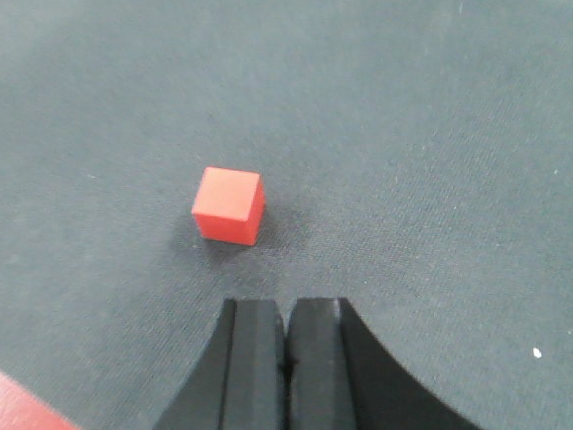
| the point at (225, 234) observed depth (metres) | 0.310 |
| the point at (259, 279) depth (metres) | 0.306 |
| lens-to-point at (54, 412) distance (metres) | 0.273 |
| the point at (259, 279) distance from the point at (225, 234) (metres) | 0.035 |
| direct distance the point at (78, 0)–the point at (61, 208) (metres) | 0.231 |
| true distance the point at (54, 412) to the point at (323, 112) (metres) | 0.262 |
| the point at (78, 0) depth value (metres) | 0.455 |
